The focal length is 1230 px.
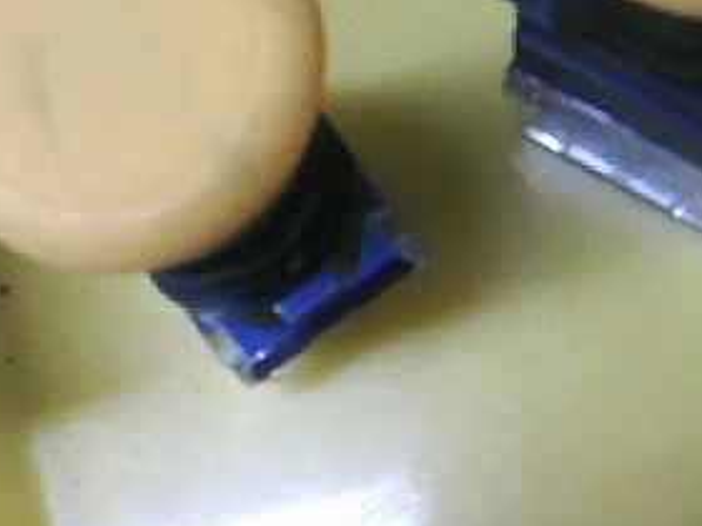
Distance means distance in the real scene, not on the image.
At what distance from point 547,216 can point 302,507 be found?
0.178ft

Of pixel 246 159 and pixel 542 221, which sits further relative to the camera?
pixel 542 221

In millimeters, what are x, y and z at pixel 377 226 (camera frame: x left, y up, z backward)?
(-3, 5, -157)

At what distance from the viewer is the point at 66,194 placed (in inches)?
4.32

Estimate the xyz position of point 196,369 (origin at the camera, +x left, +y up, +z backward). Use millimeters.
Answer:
(23, -16, -181)

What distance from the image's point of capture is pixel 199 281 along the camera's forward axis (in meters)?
0.139

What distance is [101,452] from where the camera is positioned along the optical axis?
18.1cm

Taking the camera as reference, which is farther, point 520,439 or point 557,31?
point 520,439

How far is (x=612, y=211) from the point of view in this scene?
0.580 ft

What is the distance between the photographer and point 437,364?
176 mm

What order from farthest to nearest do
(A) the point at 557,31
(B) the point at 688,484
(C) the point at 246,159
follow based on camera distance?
(B) the point at 688,484
(A) the point at 557,31
(C) the point at 246,159

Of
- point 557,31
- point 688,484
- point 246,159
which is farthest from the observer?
point 688,484

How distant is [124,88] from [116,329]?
0.080m

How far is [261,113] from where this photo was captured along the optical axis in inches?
4.30

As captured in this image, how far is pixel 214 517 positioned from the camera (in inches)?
6.92

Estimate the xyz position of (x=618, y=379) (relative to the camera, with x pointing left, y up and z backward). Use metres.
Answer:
(-0.037, -0.016, -0.171)

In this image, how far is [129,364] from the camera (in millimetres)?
183

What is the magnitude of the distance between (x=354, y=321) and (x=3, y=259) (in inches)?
2.20

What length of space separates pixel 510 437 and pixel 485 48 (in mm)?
57

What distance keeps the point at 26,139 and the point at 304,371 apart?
76 millimetres

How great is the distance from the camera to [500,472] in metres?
0.171

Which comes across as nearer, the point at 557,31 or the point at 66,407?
the point at 557,31

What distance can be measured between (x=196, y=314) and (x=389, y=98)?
50 mm
